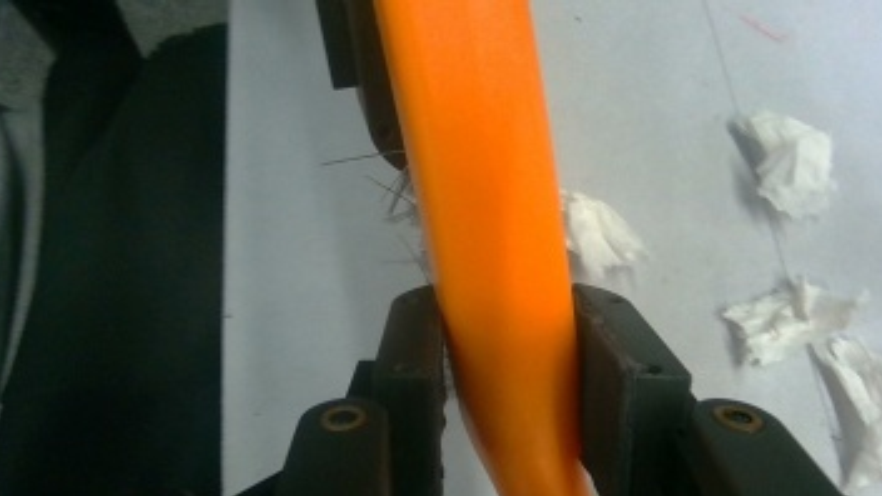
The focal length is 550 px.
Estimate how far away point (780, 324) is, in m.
0.180
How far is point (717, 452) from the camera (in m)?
0.063
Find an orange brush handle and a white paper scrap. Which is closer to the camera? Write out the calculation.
Orange brush handle: pixel (459, 43), depth ≈ 7.3 cm
White paper scrap: pixel (795, 316), depth ≈ 18.1 cm
Compare the depths: 7.3 < 18.1
Closer: orange brush handle
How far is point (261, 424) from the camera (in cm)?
18.7
